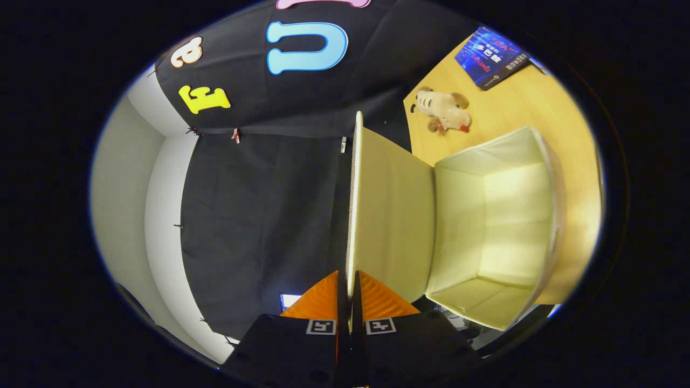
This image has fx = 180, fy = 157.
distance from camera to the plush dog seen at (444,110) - 372 mm.
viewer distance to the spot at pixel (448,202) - 270 mm.
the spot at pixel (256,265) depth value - 828 mm.
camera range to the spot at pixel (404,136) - 1017 mm.
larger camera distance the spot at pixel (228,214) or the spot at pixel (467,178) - The spot at pixel (228,214).
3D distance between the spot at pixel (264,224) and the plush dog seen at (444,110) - 993 mm.
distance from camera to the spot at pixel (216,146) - 901 mm.
